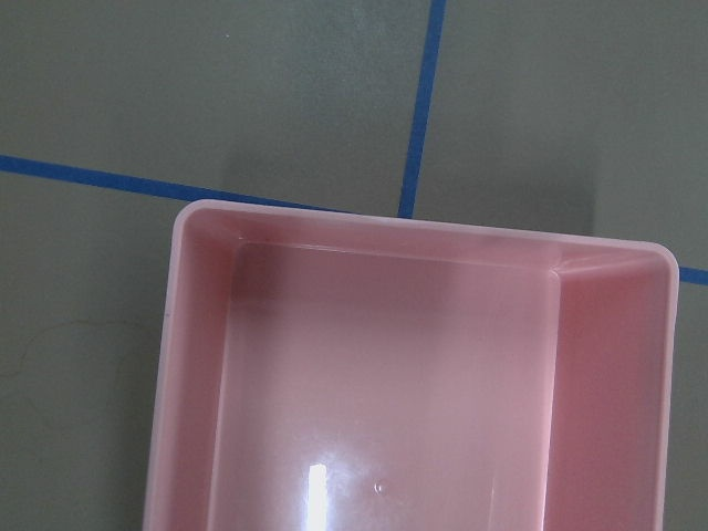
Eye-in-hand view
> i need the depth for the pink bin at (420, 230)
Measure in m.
About 0.249 metres
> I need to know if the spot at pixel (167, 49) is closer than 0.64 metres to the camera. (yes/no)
Yes
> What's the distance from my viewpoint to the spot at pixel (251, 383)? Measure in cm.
About 33.6 centimetres
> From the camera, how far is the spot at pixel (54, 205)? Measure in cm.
About 33.4 centimetres
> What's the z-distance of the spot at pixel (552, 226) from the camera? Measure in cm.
About 35.4 centimetres
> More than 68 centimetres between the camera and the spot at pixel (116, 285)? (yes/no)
No
